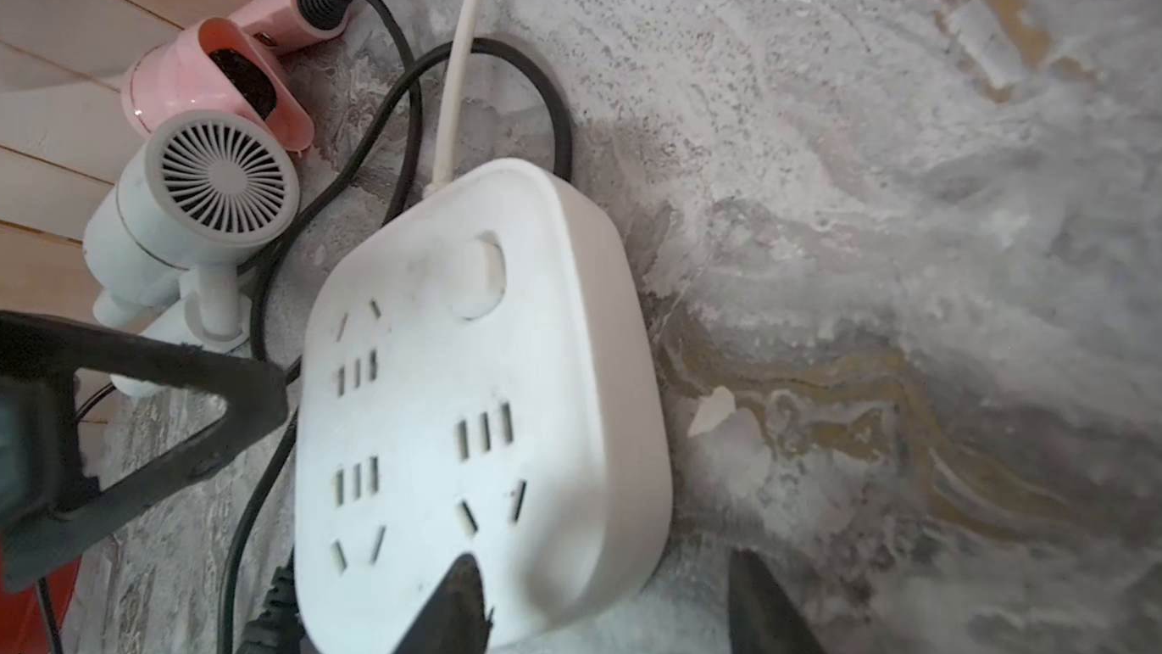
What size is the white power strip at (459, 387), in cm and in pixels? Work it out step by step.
Actual size ~ 9.2 cm
Endpoints: (428, 198), (503, 643)
Size in pixels = sqrt((503 - 428)**2 + (643 - 198)**2) = 451 px
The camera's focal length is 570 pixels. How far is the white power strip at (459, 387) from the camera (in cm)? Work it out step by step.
Depth = focal length * actual size / size in pixels = 570 * 9.2 / 451 = 11.6 cm
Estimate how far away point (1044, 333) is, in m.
0.089
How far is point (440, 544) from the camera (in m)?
0.113
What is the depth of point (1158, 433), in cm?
7.9
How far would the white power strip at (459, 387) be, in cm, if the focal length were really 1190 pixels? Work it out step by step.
Depth = focal length * actual size / size in pixels = 1190 * 9.2 / 451 = 24.3 cm
